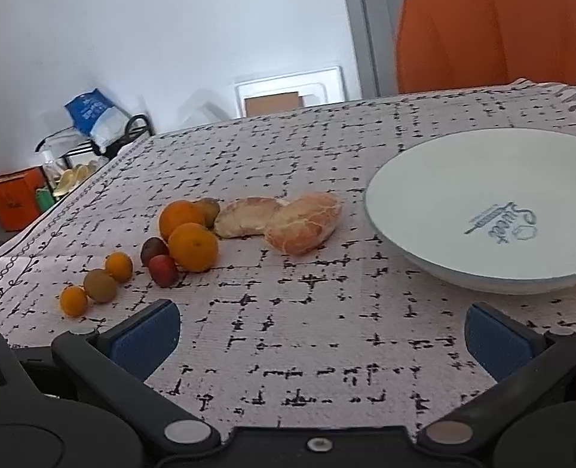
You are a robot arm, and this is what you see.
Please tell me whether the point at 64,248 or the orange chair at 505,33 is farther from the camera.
the orange chair at 505,33
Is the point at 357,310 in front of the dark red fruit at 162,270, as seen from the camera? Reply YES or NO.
YES
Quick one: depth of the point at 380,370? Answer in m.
0.222 m
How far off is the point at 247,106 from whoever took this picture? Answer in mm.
1869 mm
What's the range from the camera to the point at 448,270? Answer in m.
0.222 m
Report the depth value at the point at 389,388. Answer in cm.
21.1 cm
